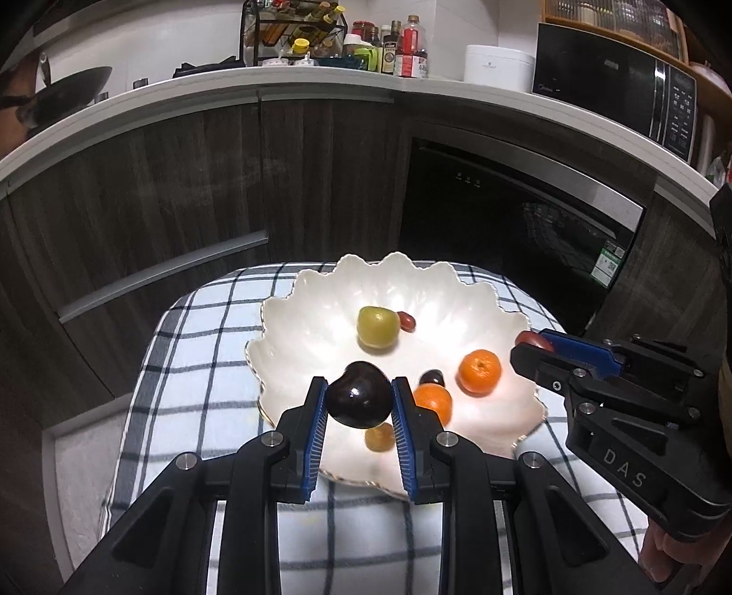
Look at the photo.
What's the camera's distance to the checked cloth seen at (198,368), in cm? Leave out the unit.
27.5
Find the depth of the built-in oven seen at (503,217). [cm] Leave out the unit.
57.0
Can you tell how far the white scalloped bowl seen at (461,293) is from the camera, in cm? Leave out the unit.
34.3
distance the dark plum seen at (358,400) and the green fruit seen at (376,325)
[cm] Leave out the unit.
19.1
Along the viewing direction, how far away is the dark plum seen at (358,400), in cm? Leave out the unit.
10.4
